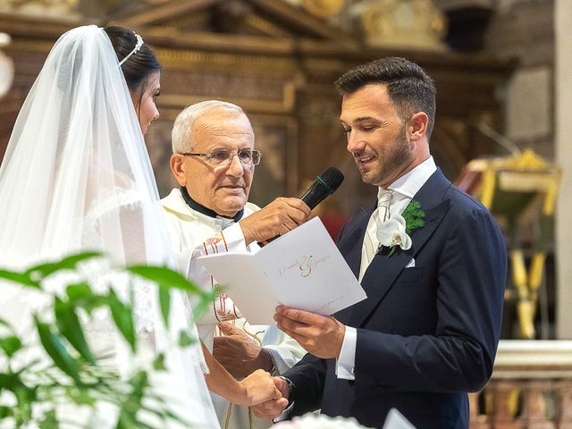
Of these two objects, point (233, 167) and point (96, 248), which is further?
point (233, 167)

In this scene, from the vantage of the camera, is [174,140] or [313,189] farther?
[174,140]

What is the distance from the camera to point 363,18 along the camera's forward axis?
11938mm

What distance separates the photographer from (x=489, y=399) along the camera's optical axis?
5.26 m

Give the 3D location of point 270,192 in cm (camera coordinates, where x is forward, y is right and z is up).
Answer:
(1111, -16, 23)

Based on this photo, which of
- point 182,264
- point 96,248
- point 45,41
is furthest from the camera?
point 45,41

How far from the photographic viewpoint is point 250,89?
439 inches

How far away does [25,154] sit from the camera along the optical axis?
3.00m

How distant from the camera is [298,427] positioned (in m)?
1.66

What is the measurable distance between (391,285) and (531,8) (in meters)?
9.58

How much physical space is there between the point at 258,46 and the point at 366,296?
8391 millimetres

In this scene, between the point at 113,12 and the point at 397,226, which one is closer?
the point at 397,226

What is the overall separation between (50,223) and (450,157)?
9547 millimetres

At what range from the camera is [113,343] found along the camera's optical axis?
2.57 meters

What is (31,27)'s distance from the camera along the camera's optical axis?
1009 centimetres

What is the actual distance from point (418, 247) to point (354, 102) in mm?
485

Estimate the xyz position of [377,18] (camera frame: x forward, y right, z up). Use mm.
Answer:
(11898, 1029, 2204)

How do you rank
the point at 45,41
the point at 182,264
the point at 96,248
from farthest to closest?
the point at 45,41
the point at 182,264
the point at 96,248

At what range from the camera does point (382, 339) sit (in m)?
2.85

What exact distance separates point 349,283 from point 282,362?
841mm

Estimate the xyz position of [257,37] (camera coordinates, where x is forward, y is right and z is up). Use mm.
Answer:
(11266, -299, 1887)

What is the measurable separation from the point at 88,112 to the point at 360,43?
8.86 meters

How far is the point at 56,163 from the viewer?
289 centimetres
